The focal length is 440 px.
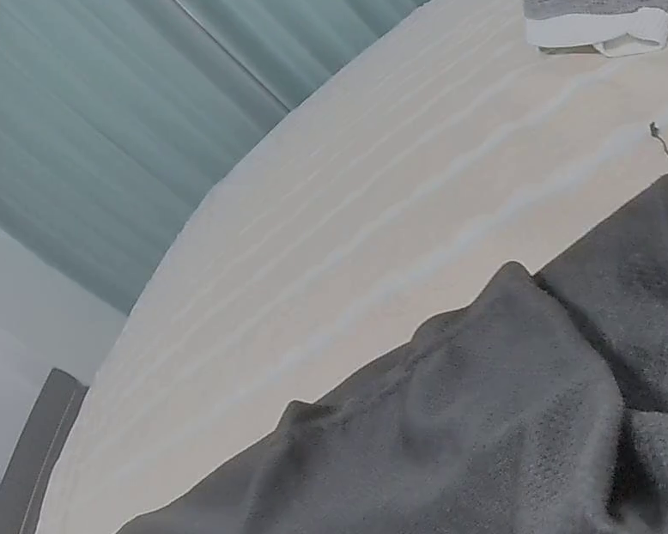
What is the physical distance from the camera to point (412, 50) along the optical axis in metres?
0.679

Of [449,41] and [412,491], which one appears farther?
[449,41]

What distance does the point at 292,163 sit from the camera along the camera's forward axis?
2.395ft

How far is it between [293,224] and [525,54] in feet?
0.916

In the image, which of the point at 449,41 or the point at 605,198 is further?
the point at 449,41

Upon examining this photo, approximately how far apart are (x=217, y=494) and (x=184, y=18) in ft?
5.762

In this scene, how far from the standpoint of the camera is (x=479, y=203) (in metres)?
0.228

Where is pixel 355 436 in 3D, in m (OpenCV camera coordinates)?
(0.006, 0.067, 0.174)

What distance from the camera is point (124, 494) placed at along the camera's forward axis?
43.2cm

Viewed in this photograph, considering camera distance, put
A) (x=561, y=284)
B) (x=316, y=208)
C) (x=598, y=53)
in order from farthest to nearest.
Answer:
1. (x=316, y=208)
2. (x=598, y=53)
3. (x=561, y=284)

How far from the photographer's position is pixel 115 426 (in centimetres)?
64.6

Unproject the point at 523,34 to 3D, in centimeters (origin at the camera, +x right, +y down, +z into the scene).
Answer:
(15.4, -21.7, 35.9)

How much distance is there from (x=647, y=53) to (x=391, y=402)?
236mm

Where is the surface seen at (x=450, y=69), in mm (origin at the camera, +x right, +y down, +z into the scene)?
(109, -209, 443)

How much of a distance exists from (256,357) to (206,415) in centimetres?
6.7

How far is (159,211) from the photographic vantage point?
217.4 cm

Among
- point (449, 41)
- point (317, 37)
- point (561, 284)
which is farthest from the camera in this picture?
point (317, 37)

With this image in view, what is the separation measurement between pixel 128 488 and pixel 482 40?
0.580 m

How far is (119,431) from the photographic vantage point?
602 millimetres

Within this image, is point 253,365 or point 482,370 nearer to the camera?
point 482,370

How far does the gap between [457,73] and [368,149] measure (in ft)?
0.377

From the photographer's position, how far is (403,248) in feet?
0.854

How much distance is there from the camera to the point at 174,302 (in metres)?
0.790
